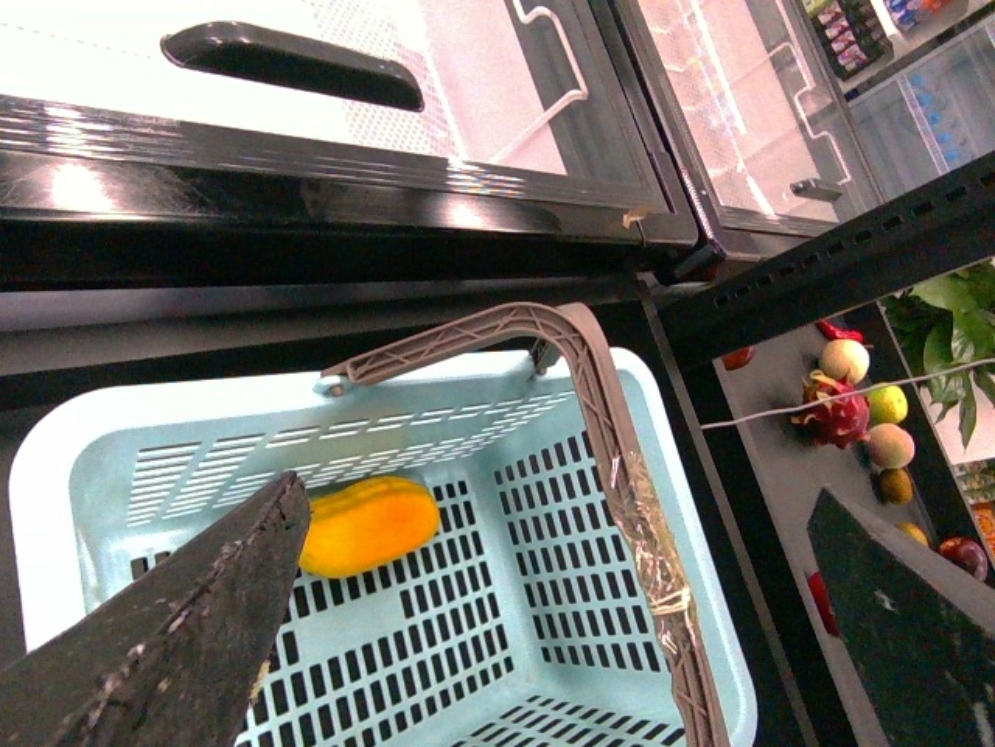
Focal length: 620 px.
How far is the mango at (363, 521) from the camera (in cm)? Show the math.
True span ~ 6.2 cm
Edges: (351, 484), (379, 565)
Span in the image = sqrt((379 - 351)**2 + (565 - 484)**2) = 86 px
Depth = focal length * true span / span in the image = 620 * 6.2 / 86 = 44.7 cm
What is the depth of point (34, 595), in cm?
20.4
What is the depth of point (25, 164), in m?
0.269
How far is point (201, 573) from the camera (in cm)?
7.3
